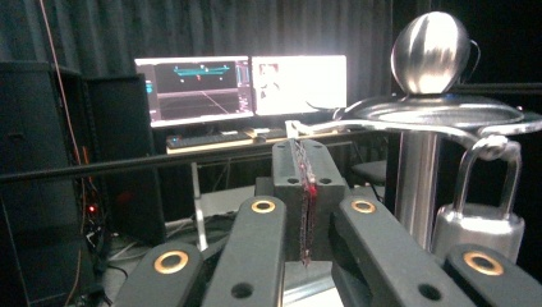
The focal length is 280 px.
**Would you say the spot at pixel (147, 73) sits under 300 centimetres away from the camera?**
yes

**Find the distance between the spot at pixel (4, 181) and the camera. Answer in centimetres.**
84.9 centimetres

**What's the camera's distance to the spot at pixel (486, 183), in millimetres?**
1208 millimetres

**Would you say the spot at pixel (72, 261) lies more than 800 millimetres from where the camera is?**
yes

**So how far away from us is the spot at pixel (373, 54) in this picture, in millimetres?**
2360 millimetres

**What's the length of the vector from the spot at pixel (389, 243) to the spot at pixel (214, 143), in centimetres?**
137.3 centimetres

